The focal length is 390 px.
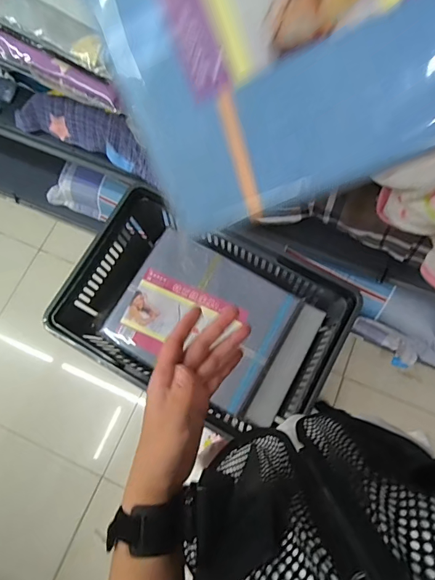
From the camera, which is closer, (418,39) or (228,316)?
(418,39)

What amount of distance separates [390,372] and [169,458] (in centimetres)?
126.9

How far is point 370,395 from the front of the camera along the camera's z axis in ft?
4.28

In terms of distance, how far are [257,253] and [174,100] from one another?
0.51 m

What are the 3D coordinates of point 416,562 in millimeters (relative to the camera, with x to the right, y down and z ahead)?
(100, 137, 197)

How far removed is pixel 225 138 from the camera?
0.23 m

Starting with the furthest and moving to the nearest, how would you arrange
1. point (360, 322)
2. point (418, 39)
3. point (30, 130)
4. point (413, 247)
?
point (360, 322) → point (30, 130) → point (413, 247) → point (418, 39)

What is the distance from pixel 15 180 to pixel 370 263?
127.4 cm

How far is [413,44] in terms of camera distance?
197 millimetres

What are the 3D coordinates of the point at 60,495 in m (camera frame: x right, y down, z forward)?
(-0.516, 0.679, 1.293)

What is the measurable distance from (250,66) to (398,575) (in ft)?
0.88

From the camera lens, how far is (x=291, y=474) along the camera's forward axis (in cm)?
34.5

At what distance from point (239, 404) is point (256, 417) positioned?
0.139 ft

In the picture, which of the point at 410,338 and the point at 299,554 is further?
the point at 410,338

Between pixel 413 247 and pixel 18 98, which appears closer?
pixel 413 247

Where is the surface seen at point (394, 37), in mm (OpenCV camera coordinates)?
(89, -127, 197)

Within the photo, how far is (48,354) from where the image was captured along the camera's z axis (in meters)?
1.46

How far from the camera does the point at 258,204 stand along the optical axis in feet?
0.77

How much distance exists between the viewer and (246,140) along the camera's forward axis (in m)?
0.22

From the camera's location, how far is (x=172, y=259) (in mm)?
753

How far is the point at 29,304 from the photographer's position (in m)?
1.51

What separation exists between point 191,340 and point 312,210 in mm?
616

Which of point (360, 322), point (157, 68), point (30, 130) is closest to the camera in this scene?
point (157, 68)
